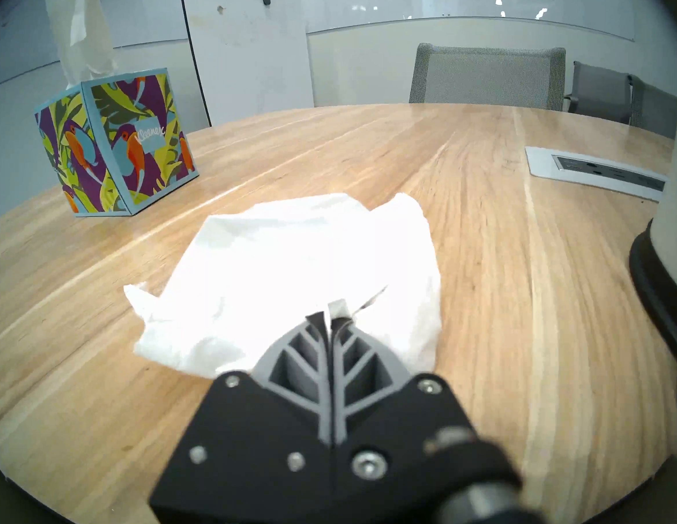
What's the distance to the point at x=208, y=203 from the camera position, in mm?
The distance from the camera to the point at x=208, y=203 is 259 millimetres.
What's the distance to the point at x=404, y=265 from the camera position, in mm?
The distance from the camera to the point at x=404, y=265 is 140 millimetres.
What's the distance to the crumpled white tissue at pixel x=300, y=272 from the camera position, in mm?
The distance from the camera to the crumpled white tissue at pixel x=300, y=272 is 149 millimetres.
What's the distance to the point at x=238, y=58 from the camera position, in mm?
The distance from the camera to the point at x=238, y=58 is 1773 millimetres.
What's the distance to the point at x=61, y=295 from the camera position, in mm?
The distance from the camera to the point at x=61, y=295 is 154 millimetres.
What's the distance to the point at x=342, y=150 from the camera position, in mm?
The distance from the camera to the point at x=342, y=150 is 373 millimetres.
